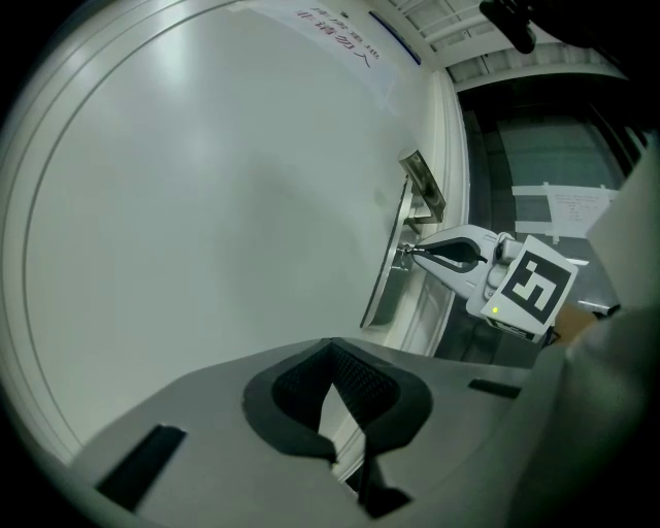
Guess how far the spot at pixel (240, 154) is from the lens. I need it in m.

0.110 metres

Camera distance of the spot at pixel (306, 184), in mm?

148 millimetres

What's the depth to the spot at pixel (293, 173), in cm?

13.9 centimetres

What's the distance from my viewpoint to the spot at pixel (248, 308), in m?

0.132 metres

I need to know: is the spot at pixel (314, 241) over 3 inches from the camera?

Yes

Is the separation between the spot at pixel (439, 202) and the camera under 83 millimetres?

No

